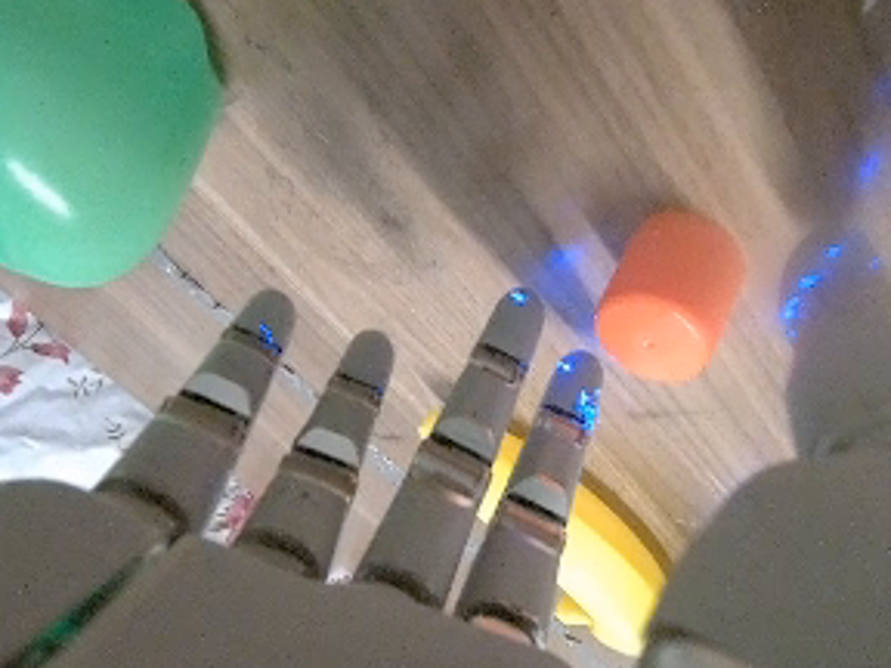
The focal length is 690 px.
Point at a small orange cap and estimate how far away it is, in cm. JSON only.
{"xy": [666, 298], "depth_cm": 14.2}
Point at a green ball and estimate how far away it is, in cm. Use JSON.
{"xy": [44, 106], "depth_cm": 14.8}
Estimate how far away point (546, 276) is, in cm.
19.1
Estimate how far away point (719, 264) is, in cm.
14.8
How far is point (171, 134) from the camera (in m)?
0.168
